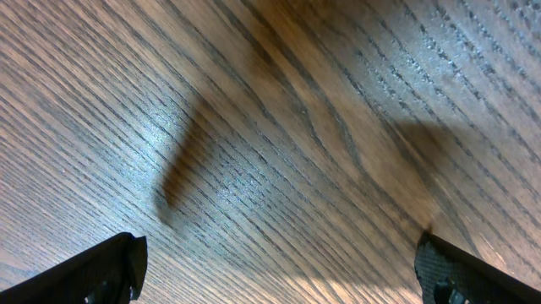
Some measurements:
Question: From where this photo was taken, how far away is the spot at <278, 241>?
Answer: Along the camera's viewing axis, the spot at <278, 241> is 104 millimetres out.

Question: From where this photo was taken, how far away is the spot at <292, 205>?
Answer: Along the camera's viewing axis, the spot at <292, 205> is 96 millimetres out.

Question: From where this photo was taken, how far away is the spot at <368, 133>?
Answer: Along the camera's viewing axis, the spot at <368, 133> is 81 millimetres out.

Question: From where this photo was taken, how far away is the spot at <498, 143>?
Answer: Along the camera's viewing axis, the spot at <498, 143> is 78 millimetres out.

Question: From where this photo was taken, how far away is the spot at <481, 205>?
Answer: Along the camera's viewing axis, the spot at <481, 205> is 87 millimetres out.

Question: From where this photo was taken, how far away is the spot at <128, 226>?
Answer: Along the camera's viewing axis, the spot at <128, 226> is 110 millimetres out.

